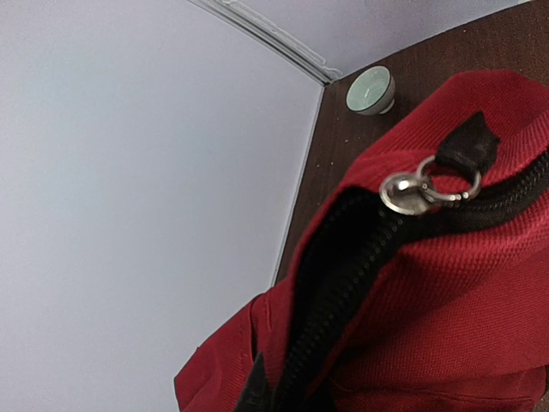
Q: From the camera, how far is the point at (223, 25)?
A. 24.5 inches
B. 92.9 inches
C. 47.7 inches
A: A
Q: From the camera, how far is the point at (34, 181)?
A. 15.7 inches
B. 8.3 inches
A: A
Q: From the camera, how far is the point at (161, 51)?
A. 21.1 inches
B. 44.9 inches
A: A
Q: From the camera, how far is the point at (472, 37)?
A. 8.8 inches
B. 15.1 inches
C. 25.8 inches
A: B
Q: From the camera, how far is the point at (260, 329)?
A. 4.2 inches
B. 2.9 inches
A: A
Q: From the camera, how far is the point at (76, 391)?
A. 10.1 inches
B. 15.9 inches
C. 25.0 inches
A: B
